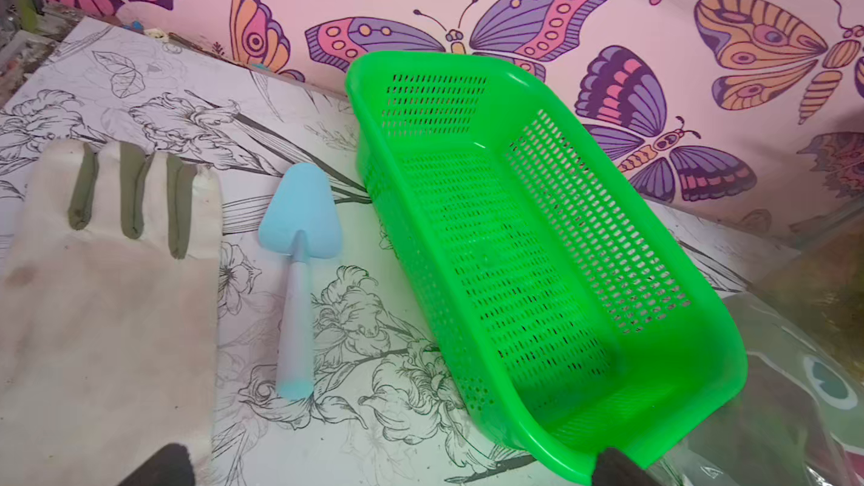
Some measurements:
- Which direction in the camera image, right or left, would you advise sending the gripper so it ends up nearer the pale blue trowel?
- Left
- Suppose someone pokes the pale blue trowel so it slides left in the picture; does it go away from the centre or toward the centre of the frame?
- Away from the centre
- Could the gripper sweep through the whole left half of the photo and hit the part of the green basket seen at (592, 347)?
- No
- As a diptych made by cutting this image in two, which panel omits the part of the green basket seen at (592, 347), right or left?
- Left
